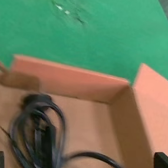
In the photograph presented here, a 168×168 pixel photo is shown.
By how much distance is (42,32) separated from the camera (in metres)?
0.37

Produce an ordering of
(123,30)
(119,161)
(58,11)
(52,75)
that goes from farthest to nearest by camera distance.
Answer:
(123,30)
(58,11)
(119,161)
(52,75)

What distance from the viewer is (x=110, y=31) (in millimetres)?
494

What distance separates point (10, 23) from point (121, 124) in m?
0.22

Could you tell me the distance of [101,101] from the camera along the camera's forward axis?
1.204ft

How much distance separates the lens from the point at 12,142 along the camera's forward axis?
237 millimetres

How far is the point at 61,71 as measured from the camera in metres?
0.28

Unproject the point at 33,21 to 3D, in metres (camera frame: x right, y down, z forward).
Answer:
(-0.084, -0.104, 0.372)

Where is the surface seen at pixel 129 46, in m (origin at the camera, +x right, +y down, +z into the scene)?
(0.097, -0.081, 0.506)

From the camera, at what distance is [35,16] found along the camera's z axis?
380 millimetres

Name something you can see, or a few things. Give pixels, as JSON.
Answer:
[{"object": "cord", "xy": [42, 137]}]

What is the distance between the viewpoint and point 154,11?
2.242ft

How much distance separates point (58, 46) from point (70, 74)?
10.1cm

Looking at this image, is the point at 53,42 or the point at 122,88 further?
the point at 53,42

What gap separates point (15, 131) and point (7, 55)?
0.379 feet

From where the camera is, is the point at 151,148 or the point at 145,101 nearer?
the point at 151,148

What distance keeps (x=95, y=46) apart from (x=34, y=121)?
224mm

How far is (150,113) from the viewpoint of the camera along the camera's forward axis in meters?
0.36
